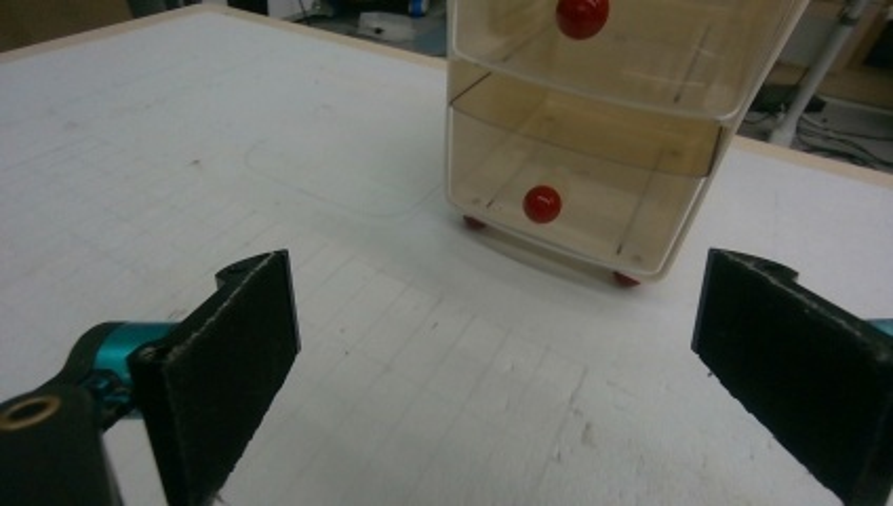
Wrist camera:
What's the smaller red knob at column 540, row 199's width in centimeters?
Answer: 1.7 cm
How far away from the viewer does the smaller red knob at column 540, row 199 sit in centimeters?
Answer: 20.4 cm
